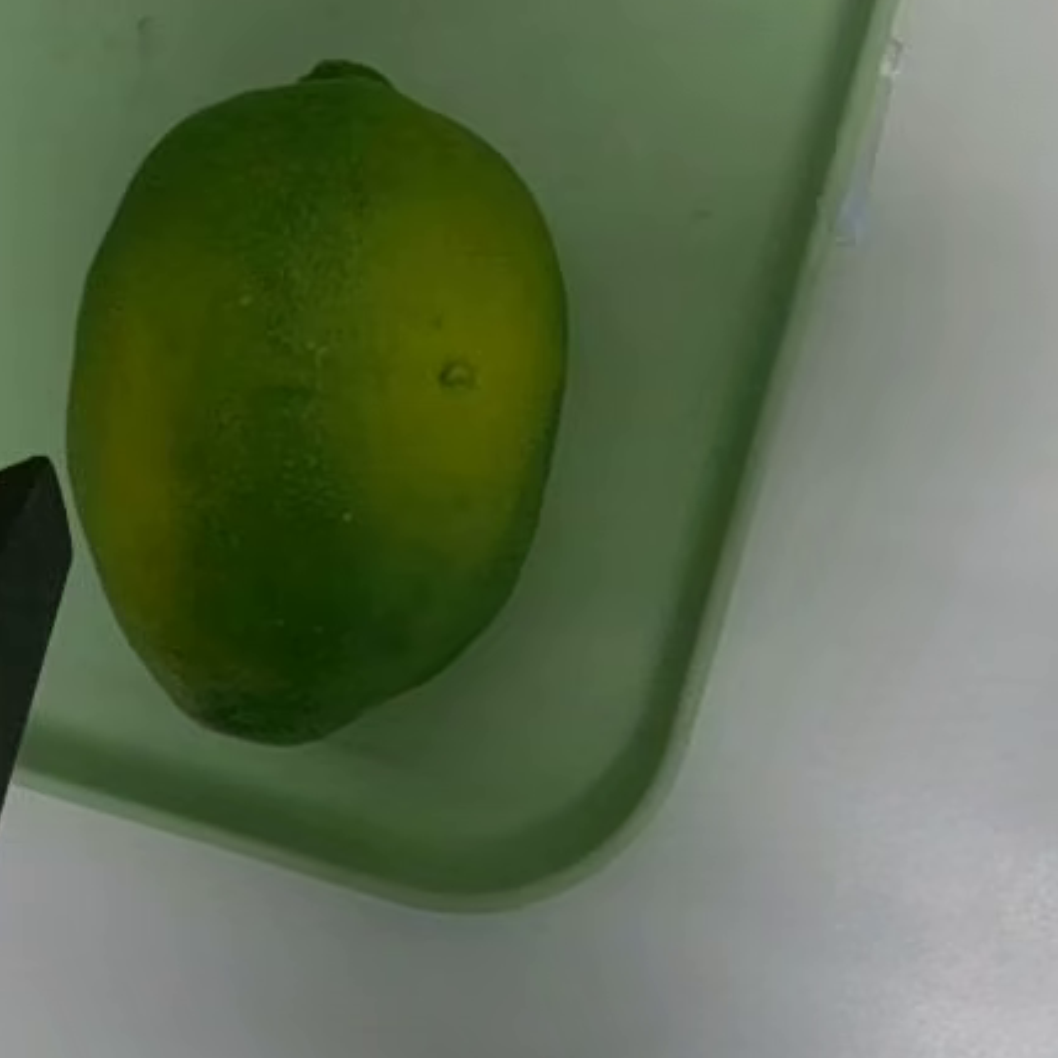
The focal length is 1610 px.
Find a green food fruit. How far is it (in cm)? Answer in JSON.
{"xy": [316, 361], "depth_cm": 17.9}
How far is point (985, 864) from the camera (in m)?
0.239
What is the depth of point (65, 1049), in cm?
25.8
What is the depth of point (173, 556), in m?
0.186
